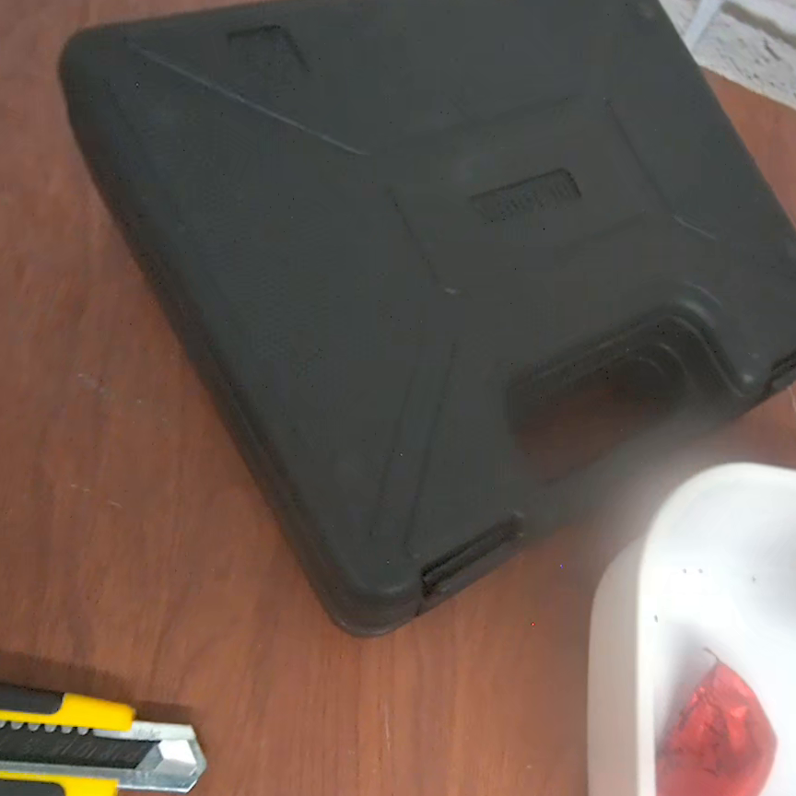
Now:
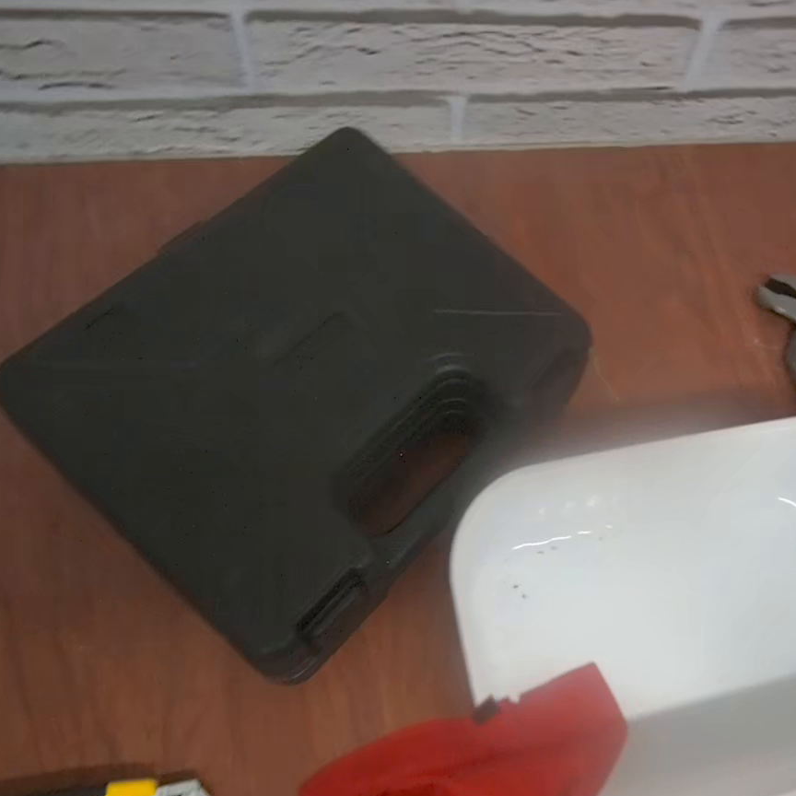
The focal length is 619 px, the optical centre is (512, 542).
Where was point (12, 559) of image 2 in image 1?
[3, 325]
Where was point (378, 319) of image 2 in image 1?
[613, 201]
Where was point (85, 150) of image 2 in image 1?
out of view
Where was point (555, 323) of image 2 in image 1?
out of view
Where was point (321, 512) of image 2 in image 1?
[492, 425]
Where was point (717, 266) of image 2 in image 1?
out of view
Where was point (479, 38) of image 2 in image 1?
out of view
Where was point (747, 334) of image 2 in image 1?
out of view
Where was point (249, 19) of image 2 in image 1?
out of view
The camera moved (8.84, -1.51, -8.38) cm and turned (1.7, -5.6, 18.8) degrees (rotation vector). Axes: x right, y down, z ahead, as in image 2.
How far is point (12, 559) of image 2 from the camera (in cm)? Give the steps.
In image 1: (3, 325)
Lens distortion: small, but non-square pixels can throw off triangulation
Depth by eye ≈ 32.0 cm
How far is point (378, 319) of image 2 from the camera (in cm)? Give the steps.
In image 1: (613, 201)
Lens distortion: small, but non-square pixels can throw off triangulation
Depth by eye ≈ 31.4 cm
